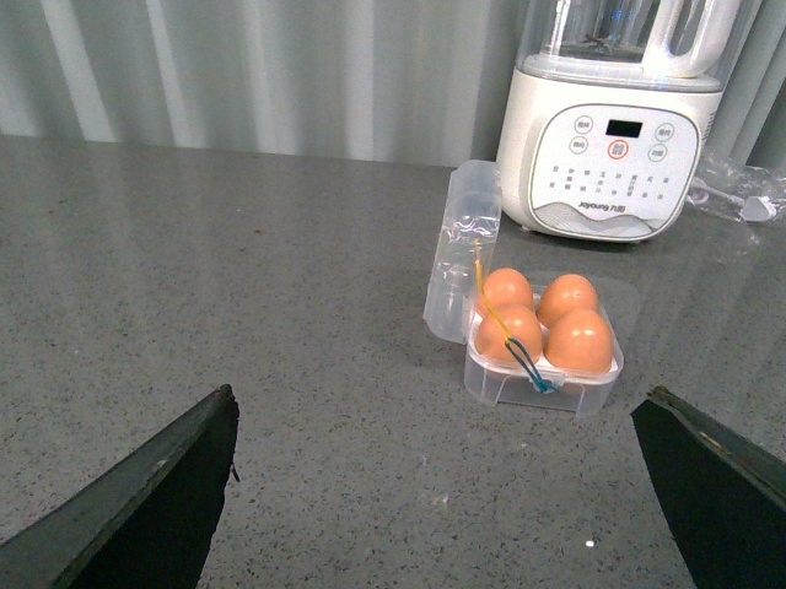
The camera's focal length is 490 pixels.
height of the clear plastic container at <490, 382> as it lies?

It stands 1.3 inches high.

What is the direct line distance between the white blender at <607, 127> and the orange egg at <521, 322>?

That's roughly 10.5 inches.

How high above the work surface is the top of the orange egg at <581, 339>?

Its top is 2.4 inches up.

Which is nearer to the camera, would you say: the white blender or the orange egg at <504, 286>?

The closer one is the orange egg.

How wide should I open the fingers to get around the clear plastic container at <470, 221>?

1.2 inches or so.

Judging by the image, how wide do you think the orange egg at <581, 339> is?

1.5 inches or so.

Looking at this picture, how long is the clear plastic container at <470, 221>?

Probably 4.5 inches.

